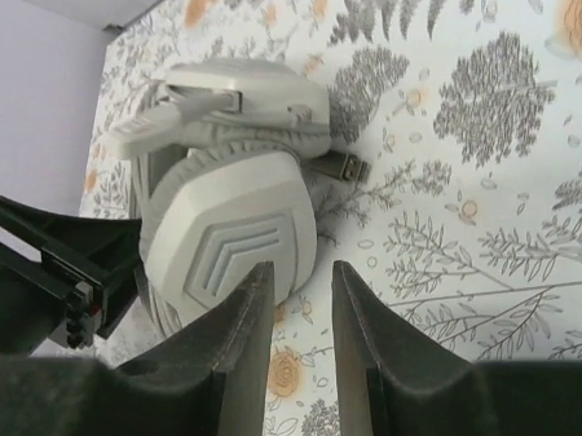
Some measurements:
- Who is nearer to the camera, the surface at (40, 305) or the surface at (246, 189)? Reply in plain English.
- Between the surface at (246, 189) and the surface at (40, 305), the nearer to the camera turns out to be the surface at (246, 189).
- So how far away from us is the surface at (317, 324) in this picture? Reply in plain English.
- The surface at (317, 324) has a depth from the camera of 0.297 m.
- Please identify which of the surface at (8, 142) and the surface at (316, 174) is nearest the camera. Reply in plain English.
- From the camera's viewpoint, the closer of the surface at (8, 142) and the surface at (316, 174) is the surface at (316, 174).
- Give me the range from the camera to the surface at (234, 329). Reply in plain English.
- Along the camera's viewing axis, the surface at (234, 329) is 0.094 m out.
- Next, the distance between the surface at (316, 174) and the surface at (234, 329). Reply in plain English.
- Straight-line distance, the surface at (316, 174) to the surface at (234, 329): 0.230 m.
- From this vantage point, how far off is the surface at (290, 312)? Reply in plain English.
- Measured from the camera, the surface at (290, 312) is 0.317 m away.
